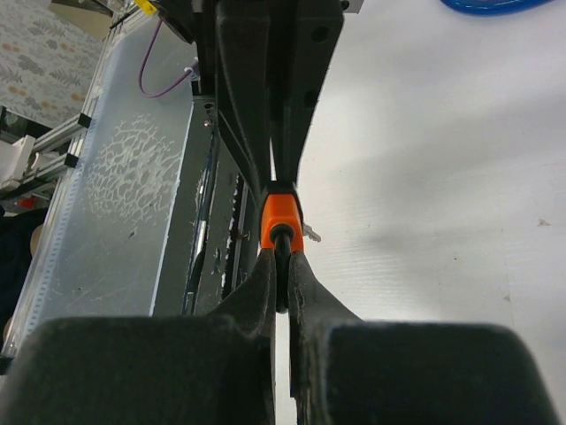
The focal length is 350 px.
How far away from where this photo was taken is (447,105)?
0.322 m

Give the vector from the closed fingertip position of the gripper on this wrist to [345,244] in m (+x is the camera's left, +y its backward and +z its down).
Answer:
(-0.058, -0.186, 0.009)

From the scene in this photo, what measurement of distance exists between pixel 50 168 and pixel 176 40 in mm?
417

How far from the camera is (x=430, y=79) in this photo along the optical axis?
1.120 feet

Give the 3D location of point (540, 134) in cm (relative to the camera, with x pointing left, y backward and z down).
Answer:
(-20.1, -27.0, -6.5)

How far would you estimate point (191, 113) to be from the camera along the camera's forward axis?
1.844 feet

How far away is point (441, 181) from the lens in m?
0.302

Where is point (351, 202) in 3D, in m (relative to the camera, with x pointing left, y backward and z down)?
(-0.065, -0.346, -0.014)

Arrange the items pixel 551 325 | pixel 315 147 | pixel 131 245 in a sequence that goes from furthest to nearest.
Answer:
1. pixel 131 245
2. pixel 315 147
3. pixel 551 325

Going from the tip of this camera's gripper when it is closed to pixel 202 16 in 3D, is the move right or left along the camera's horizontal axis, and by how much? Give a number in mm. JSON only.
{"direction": "left", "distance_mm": 37}

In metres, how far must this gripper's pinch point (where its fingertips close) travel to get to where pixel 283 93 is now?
0.085

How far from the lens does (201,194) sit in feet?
1.571

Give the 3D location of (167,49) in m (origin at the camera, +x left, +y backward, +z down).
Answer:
(0.241, -0.699, -0.340)

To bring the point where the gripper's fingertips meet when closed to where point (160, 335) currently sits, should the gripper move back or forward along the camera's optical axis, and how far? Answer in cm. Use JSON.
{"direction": "back", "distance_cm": 11.6}

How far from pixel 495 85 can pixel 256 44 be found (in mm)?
254

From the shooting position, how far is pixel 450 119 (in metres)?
0.316

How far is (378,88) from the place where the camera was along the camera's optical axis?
0.373 meters

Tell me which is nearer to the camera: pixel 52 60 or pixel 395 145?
pixel 395 145

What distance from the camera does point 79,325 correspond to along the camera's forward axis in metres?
0.034

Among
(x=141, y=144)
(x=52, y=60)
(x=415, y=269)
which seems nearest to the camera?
(x=415, y=269)

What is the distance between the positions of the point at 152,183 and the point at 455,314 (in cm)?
47.5

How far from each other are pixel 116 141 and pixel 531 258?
70.9cm

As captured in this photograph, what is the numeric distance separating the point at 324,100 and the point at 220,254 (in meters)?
0.224

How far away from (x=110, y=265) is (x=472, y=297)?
1.694 ft

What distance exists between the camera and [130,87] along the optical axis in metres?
0.742

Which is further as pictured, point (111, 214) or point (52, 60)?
point (52, 60)
